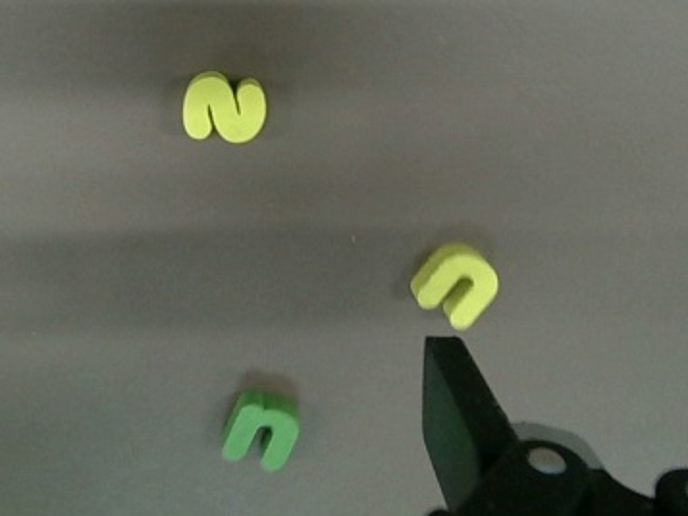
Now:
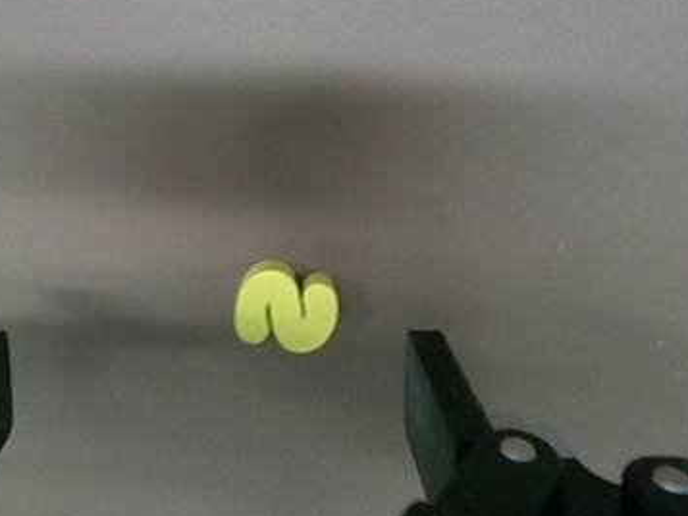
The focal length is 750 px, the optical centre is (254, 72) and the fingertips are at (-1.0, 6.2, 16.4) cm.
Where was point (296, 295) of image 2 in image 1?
[231, 96]
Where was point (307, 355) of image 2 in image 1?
[245, 144]
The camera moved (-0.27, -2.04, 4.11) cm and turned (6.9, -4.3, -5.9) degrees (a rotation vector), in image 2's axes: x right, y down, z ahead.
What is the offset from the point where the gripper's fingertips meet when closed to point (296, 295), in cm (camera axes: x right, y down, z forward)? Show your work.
Match in image 1: (231, 96)
Lens distortion: small
Corrected for the turn = (231, 96) rotated by (-6.9, 4.3, 5.9) degrees = (280, 187)
Shift in y = 187 - 295 = -108 px
Pixels from centre = 187 - 72 = 115 px
Depth = (focal length · move down - pixels from centre · move ahead) / shift = (750 · (-2.04) - 115 · 4.11) / (-108) = (-1530 - 472.65) / (-108) = -2002.65 / (-108) = 18.5 cm
Right of the camera = (x - centre x) · depth / focal length = (296 - 254) · 18.5 / 750 = 1.0 cm
Down from the camera = (y - centre y) · depth / focal length = (295 - 72) · 18.5 / 750 = 5.5 cm
Offset = (right, down, depth) - fingertips = (1.0, 5.5, 18.5) - (-1.0, 6.2, 16.4) = (2.0, -0.7, 2.1) cm
Between the fingers? no
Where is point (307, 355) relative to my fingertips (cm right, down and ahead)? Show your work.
Match in image 1: (245, 144)
Lens distortion: small
Corrected for the turn = (245, 144) rotated by (-6.9, 4.3, 5.9) degrees = (289, 238)
Shift in y = 238 - 355 = -117 px
Pixels from centre = 238 - 72 = 166 px
Depth = (focal length · move down - pixels from centre · move ahead) / shift = (750 · (-2.04) - 166 · 4.11) / (-117) = (-1530 - 682.26) / (-117) = -2212.26 / (-117) = 18.9 cm
Right of the camera = (x - centre x) · depth / focal length = (307 - 254) · 18.9 / 750 = 1.3 cm
Down from the camera = (y - centre y) · depth / focal length = (355 - 72) · 18.9 / 750 = 7.1 cm
Offset = (right, down, depth) - fingertips = (1.3, 7.1, 18.9) - (-1.0, 6.2, 16.4) = (2.3, 0.9, 2.5) cm
Between the fingers? no
